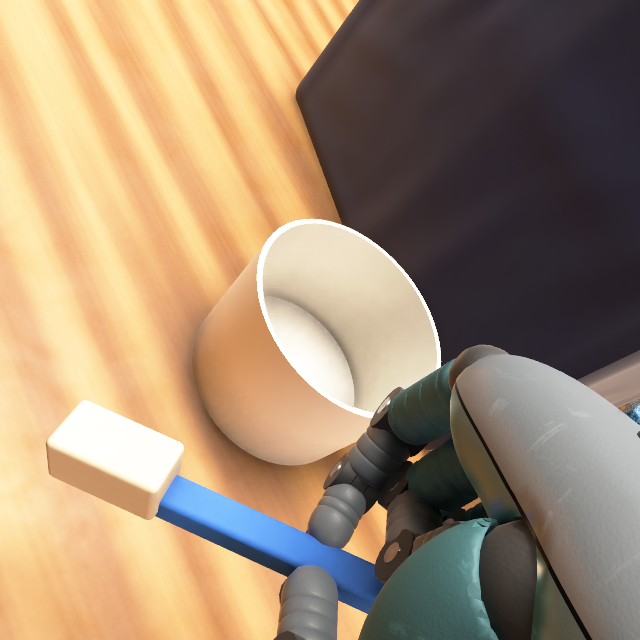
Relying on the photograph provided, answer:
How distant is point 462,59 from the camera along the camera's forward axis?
1.188 ft

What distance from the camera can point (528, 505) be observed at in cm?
9.3

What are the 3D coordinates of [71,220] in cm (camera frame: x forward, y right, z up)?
(31.4, -13.3, 5.3)

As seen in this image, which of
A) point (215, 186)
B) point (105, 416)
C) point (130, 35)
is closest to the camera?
point (105, 416)

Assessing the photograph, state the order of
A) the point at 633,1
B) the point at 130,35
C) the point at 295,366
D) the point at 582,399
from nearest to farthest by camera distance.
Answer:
1. the point at 582,399
2. the point at 295,366
3. the point at 633,1
4. the point at 130,35

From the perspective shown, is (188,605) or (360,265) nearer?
(188,605)

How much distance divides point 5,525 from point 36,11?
320mm

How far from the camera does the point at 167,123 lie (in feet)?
1.296

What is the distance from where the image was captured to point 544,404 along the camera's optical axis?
10.9 centimetres

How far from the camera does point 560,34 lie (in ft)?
1.031

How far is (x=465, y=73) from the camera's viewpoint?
36.0 cm

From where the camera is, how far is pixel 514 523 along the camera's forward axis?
96 millimetres

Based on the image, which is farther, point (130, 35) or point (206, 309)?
point (130, 35)

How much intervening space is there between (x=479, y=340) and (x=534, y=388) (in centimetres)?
24.3

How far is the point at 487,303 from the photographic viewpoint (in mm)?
348

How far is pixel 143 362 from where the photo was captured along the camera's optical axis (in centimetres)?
29.7

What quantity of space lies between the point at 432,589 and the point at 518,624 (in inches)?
0.54

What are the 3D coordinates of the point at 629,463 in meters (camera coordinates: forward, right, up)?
(0.091, 0.048, -0.022)

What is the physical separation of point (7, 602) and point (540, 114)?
13.26 inches

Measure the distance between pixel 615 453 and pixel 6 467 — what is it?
0.230 m

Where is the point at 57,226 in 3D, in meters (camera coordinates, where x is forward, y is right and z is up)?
(0.307, -0.138, 0.049)

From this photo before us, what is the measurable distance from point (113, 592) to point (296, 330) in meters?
0.173
